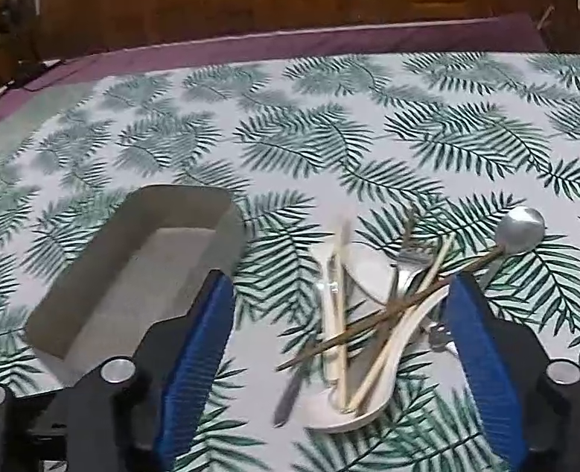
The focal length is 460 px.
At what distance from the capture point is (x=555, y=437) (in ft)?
0.206

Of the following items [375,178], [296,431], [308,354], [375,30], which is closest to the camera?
[296,431]

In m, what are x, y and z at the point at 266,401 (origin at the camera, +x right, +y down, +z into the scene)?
(-0.018, 0.115, 0.304)

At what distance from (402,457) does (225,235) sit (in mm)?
226

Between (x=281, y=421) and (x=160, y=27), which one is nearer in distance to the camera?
(x=281, y=421)

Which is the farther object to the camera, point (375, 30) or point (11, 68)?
point (11, 68)

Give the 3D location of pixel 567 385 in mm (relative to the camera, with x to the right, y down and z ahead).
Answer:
(49, 29, 69)

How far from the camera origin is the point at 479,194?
1.382 ft

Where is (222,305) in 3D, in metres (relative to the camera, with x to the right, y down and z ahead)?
(-0.017, 0.018, 0.115)

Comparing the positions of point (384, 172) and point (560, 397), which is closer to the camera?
point (560, 397)

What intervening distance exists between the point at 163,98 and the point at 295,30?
0.725 metres

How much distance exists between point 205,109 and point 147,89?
8.73 inches

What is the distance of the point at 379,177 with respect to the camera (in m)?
0.477

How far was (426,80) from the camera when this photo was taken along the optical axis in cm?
64.4

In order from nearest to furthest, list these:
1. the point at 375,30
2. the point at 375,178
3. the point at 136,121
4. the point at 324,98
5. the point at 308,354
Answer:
the point at 308,354 < the point at 375,178 < the point at 324,98 < the point at 136,121 < the point at 375,30

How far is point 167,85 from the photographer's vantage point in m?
0.845

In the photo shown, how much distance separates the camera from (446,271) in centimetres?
35.8

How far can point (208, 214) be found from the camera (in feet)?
1.463

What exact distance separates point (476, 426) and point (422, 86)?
51.7cm

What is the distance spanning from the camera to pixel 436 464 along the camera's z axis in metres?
0.243

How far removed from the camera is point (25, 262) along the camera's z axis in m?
0.480

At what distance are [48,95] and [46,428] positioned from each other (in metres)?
1.158

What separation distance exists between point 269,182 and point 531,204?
279mm
